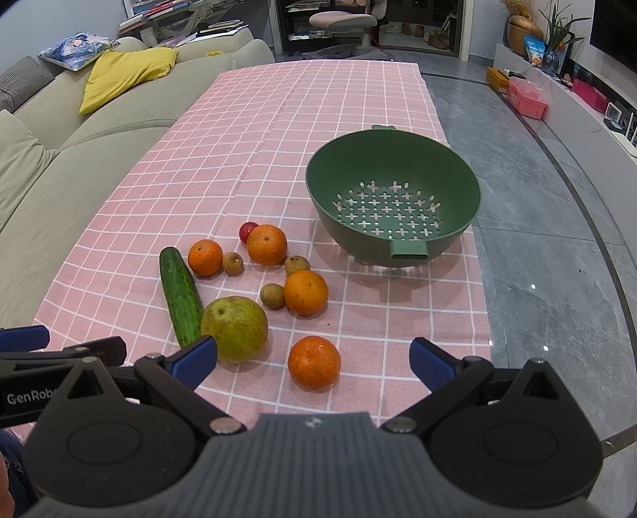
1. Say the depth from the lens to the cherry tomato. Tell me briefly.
0.358 meters from the camera.
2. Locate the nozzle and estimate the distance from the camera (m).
I can't spot any nozzle.
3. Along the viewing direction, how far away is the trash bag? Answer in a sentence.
No trash bag in view, so I can't say.
